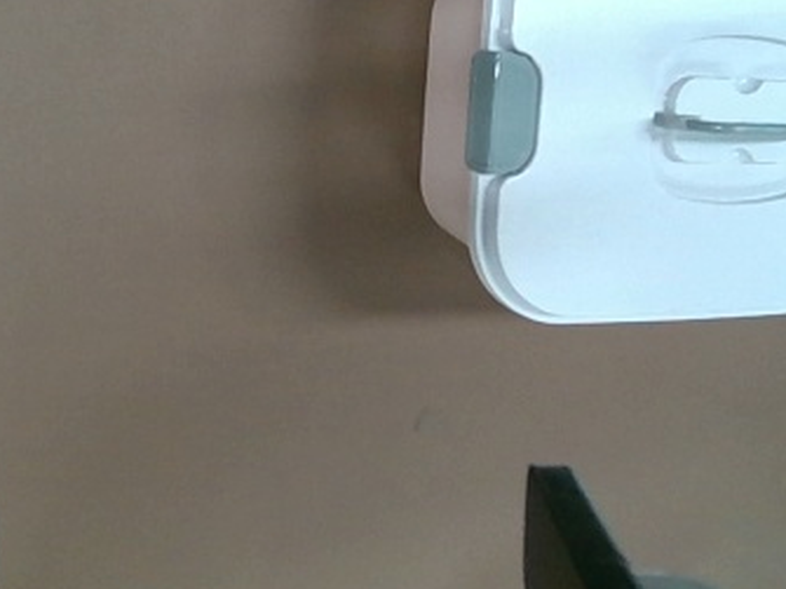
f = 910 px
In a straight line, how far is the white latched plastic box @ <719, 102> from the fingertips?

About 0.441m

